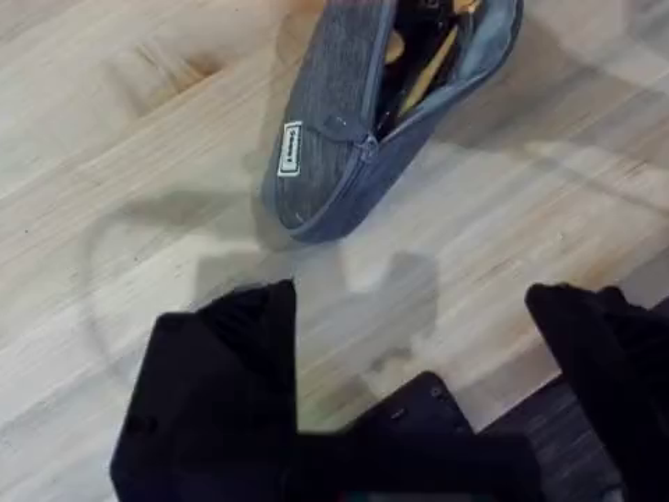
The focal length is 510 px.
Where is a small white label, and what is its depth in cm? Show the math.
Position in the image: (290, 162)
Endpoints: (288, 176), (291, 124)
Size in the image = √((291 - 288)² + (176 - 124)²) = 52 px
Actual size ≈ 3.6 cm
Depth = focal length × actual size / size in the image = 510 × 3.6 / 52 = 35.3 cm
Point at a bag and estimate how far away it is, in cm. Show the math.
Position in the image: (402, 56)
Endpoints: (313, 34), (428, 137)
Size in the image = √((428 - 313)² + (137 - 34)²) = 154 px
Actual size ≈ 10.3 cm
Depth = focal length × actual size / size in the image = 510 × 10.3 / 154 = 34.1 cm
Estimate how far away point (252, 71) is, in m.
0.385
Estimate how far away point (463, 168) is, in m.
0.413
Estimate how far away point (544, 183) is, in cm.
42.4
